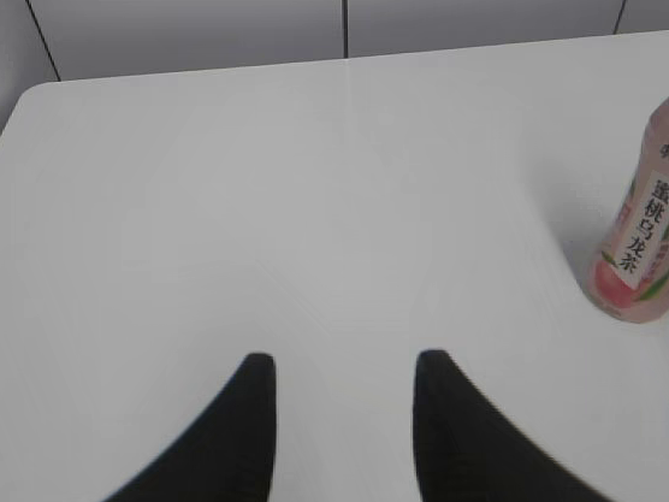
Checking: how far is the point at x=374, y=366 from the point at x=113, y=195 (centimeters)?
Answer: ~29.6 cm
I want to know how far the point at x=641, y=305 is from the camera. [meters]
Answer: Estimated at 0.430 m.
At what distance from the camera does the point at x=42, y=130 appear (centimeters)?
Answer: About 62.1 cm from the camera.
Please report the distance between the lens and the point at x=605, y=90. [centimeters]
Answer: About 66.8 cm from the camera.
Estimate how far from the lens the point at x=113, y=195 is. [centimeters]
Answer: Depth: 54.9 cm.
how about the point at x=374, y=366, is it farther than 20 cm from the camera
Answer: Yes.
